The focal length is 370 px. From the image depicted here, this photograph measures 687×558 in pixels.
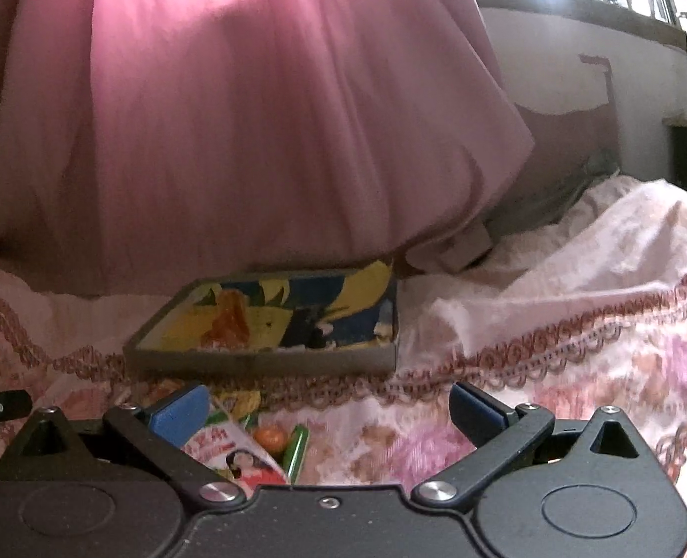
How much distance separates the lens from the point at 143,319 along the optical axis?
1.774 feet

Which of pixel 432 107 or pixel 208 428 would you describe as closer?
pixel 208 428

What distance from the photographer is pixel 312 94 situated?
0.540 m

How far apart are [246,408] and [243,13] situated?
70.5cm

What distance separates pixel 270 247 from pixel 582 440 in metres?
0.670

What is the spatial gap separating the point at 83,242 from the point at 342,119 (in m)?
0.682

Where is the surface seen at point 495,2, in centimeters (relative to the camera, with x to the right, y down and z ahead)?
(33.0, -59.5, 58.1)

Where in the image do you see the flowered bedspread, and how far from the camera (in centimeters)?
(574, 359), 33.4 centimeters

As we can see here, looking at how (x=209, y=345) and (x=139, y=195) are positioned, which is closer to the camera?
(x=209, y=345)

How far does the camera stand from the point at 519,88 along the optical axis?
0.645 m

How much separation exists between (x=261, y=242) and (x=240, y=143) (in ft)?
0.669

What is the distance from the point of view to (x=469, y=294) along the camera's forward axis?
503mm

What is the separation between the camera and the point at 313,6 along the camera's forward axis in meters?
0.483

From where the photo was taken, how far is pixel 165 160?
672 mm

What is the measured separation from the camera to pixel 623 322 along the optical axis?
32.8 cm

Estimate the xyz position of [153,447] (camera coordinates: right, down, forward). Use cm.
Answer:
(-4.1, 3.6, 6.6)

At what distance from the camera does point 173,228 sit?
2.414ft

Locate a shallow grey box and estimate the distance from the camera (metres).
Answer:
(265,357), 0.394 metres
